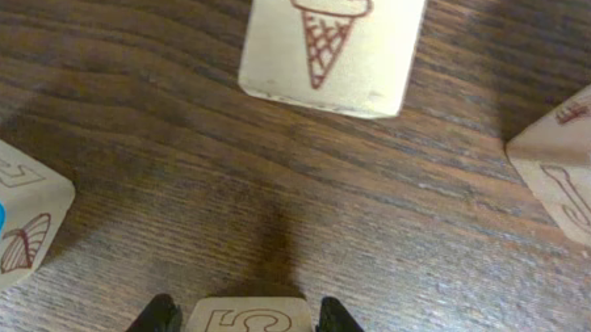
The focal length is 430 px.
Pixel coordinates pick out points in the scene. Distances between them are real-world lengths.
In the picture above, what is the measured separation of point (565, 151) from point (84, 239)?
0.377 ft

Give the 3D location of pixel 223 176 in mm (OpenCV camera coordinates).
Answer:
(-19, 3, 111)

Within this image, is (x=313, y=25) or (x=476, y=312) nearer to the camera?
(x=313, y=25)

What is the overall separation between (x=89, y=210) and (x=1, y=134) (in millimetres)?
32

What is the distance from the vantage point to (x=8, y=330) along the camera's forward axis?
113 millimetres

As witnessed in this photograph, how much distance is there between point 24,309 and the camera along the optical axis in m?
0.11

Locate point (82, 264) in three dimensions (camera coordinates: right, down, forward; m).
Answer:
(-0.059, 0.027, 0.112)

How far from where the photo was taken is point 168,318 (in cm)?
8.2

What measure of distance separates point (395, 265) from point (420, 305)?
1.2 centimetres

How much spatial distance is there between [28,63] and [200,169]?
0.06m

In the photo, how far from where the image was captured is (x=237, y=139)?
0.11m

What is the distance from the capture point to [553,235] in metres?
0.12

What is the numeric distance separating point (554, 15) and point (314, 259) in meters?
0.09

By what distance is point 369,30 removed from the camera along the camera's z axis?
0.08m

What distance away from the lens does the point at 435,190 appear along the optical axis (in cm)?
11.4

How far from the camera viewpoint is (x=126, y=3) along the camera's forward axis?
106mm

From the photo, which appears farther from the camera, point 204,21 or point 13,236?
point 204,21

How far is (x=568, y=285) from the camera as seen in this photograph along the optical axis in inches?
4.61

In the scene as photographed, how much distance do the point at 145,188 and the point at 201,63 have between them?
36 millimetres

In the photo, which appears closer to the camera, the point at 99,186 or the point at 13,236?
the point at 13,236

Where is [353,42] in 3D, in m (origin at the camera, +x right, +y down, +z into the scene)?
(0.010, -0.022, 0.078)
